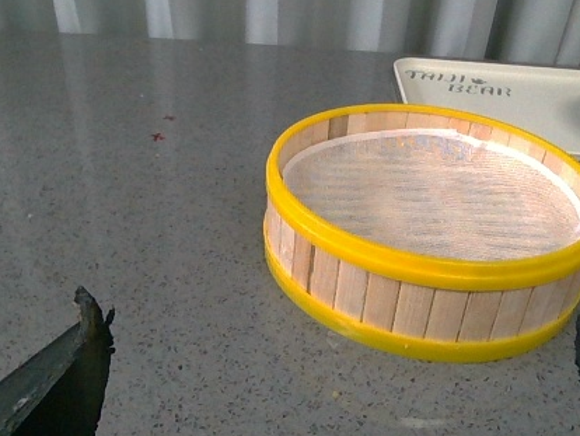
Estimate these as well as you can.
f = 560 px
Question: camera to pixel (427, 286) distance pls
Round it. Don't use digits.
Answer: Twenty-nine centimetres.

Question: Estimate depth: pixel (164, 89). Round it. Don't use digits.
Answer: Sixty-five centimetres.

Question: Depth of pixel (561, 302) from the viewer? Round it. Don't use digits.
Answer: Thirty-two centimetres.

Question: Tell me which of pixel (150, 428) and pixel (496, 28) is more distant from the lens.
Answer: Pixel (496, 28).

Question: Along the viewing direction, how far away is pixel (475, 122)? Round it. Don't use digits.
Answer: Forty-five centimetres.

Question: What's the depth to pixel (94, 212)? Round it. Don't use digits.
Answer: Forty-two centimetres.

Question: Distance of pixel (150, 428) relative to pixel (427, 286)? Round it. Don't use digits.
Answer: Fifteen centimetres.

